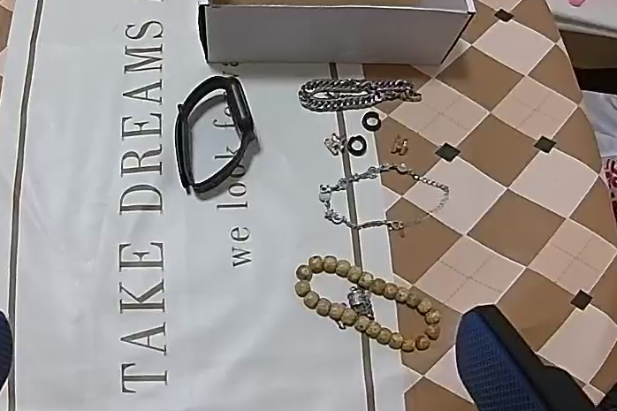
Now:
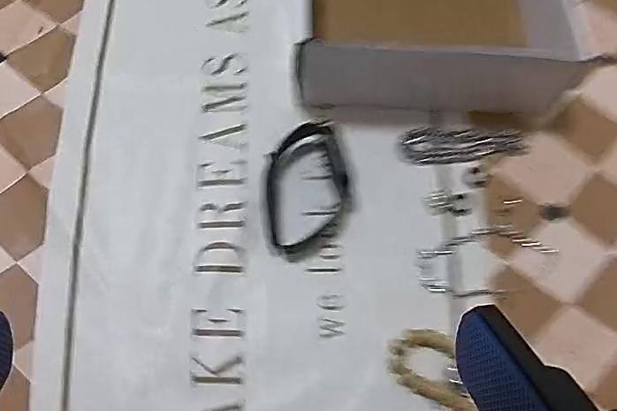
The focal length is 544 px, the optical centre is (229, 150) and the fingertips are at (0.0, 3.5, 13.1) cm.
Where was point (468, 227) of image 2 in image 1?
[365, 165]
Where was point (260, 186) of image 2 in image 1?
[174, 134]
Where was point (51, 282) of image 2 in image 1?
out of view
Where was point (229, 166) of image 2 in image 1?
[148, 118]
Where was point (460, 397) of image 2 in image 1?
[362, 317]
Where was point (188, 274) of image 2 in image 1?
[114, 214]
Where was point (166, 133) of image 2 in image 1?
[93, 92]
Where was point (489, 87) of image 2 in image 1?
[381, 40]
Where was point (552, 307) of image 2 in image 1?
[450, 237]
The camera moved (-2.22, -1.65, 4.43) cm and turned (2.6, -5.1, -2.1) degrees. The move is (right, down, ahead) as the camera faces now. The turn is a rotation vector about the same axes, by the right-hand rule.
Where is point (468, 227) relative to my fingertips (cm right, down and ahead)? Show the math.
In image 1: (365, 165)
Lens distortion: too large to triangulate
Estimated depth ~ 31.0 cm
Right of the camera ~ 14.8 cm
Down from the camera ~ 4.7 cm
Offset = (right, down, depth) - fingertips = (14.8, 4.7, 31.0) - (0.0, 3.5, 13.1) = (14.8, 1.2, 17.9) cm
Between the fingers? no
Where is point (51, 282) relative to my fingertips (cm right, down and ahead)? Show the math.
In image 1: out of view, so can't triangulate
Estimated depth ~ 31.4 cm
Right of the camera ~ -10.9 cm
Down from the camera ~ 8.1 cm
Offset = (right, down, depth) - fingertips = (-10.9, 8.1, 31.4) - (0.0, 3.5, 13.1) = (-10.9, 4.6, 18.3) cm
Between the fingers? no
